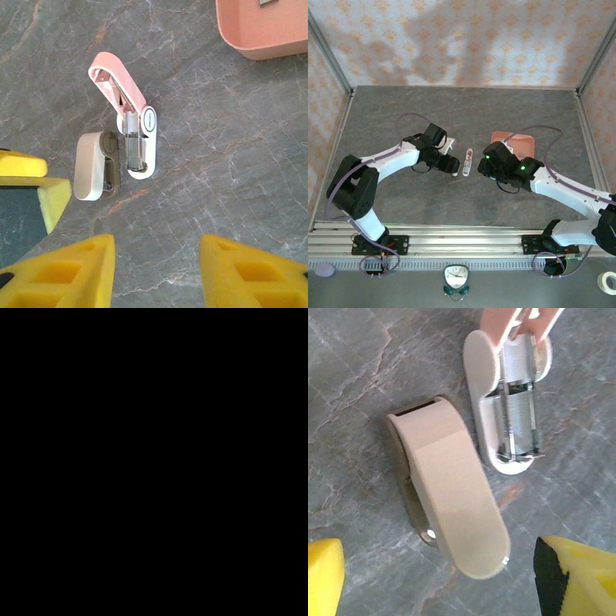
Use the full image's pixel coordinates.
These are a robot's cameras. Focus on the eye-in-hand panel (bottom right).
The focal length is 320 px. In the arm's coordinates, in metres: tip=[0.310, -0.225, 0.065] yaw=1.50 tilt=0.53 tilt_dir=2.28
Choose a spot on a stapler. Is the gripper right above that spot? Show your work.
Stapler: at (508, 409)
Where the gripper would land: (394, 505)
Error right in the picture ~ 0.044 m
Error up in the picture ~ 0.041 m
Picture right, in the arm's axes = (cos(yaw), sin(yaw)) = (cos(1.50), sin(1.50)) = (0.071, 0.997)
Picture up, in the arm's axes = (-sin(yaw), cos(yaw)) = (-0.997, 0.071)
Move = error right * picture right + error up * picture up = 0.044 * (0.071, 0.997) + 0.041 * (-0.997, 0.071) = (-0.038, 0.047) m
Goal = tip + move = (0.310, -0.225) + (-0.038, 0.047) = (0.272, -0.178) m
Distance to move = sqrt((-0.038)**2 + 0.047**2) = 0.060 m
Lined up (within 0.02 m)? 0.060 >= 0.02, so no
